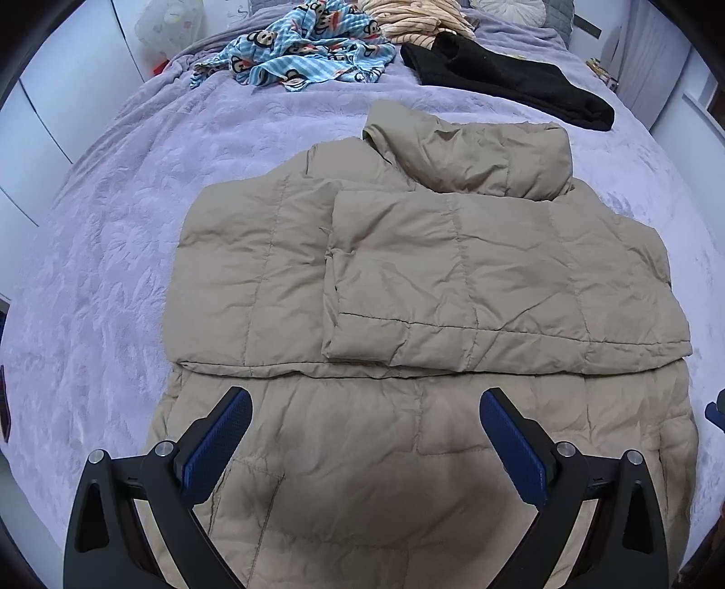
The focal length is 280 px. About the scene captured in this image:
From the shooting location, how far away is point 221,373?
0.176m

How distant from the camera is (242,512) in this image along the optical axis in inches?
5.55

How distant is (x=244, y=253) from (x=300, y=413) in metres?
0.127

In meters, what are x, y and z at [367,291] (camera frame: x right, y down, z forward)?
(0.003, -0.012, 0.182)

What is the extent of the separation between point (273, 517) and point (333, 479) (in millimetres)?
53

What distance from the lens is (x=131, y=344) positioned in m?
0.205

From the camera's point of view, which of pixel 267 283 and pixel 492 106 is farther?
pixel 492 106

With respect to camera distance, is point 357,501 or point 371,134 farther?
point 371,134

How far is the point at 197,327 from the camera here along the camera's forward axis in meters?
0.177

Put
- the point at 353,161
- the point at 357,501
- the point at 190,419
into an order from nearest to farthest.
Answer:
1. the point at 357,501
2. the point at 190,419
3. the point at 353,161

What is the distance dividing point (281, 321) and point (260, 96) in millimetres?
418

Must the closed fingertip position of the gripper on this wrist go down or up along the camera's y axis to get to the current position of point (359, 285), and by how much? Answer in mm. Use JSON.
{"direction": "up", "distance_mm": 50}

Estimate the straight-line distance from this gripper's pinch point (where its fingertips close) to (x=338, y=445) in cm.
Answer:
6.1

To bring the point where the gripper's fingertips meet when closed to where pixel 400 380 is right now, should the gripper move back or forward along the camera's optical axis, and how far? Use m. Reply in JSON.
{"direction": "forward", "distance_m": 0.049}

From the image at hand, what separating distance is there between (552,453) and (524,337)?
12.5 centimetres

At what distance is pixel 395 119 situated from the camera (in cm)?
23.8

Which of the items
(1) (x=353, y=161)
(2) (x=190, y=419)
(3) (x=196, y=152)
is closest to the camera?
(2) (x=190, y=419)

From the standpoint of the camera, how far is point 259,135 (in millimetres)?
309

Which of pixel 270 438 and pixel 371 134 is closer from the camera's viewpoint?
pixel 270 438

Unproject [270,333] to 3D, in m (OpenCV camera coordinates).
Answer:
(-0.061, 0.016, 0.176)

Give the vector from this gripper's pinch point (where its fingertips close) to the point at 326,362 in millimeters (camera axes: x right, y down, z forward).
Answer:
(-24, 0, 48)

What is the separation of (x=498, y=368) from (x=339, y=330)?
0.112 metres

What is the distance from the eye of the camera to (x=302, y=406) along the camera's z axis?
171 millimetres

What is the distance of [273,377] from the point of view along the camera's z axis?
17.9 centimetres

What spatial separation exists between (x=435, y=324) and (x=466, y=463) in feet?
0.311

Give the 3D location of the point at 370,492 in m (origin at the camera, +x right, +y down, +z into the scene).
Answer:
(0.004, 0.113, 0.146)

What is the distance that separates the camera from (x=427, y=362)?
0.173 m
